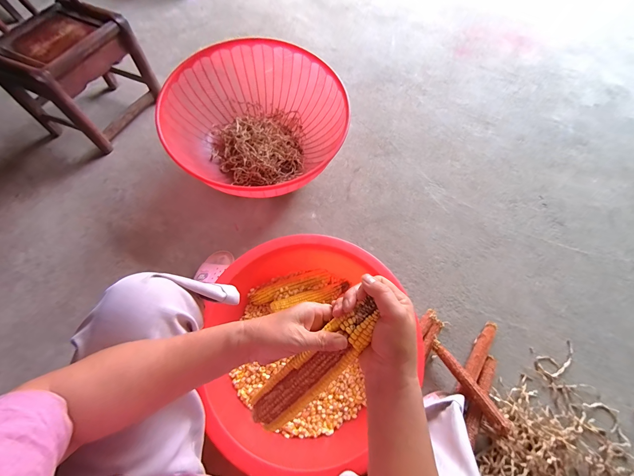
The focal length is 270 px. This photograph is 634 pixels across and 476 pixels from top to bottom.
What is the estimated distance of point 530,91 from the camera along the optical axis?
1.261m

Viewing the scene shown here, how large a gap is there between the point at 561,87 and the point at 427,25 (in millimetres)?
758

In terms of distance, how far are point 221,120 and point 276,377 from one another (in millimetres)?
1012

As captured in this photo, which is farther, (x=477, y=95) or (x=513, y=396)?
(x=477, y=95)

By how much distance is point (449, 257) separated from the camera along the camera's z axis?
879 mm

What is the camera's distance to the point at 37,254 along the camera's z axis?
31.70 inches

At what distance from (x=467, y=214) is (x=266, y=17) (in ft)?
4.803

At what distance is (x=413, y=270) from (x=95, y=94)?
56.11 inches

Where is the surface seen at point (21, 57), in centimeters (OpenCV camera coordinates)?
(-85.6, -52.3, 77.5)

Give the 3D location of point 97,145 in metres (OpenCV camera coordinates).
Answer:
(-0.786, -0.331, 0.957)

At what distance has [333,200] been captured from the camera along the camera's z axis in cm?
96.6

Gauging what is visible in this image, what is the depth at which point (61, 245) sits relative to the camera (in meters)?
0.826

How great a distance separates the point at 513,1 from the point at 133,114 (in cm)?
230.6

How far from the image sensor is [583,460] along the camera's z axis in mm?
628

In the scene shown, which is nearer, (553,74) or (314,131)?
(314,131)

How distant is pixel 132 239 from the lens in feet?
2.803

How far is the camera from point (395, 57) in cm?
136.2

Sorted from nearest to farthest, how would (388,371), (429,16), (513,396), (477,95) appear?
(388,371) < (513,396) < (477,95) < (429,16)

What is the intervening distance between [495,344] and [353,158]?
776 millimetres

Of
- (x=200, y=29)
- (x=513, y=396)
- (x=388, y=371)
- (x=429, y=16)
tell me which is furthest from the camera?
(x=429, y=16)

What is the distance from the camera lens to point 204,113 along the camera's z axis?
101.2cm

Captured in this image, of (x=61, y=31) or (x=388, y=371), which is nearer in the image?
(x=388, y=371)

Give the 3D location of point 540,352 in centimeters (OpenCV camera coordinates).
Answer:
(63.4, 32.6, 76.0)
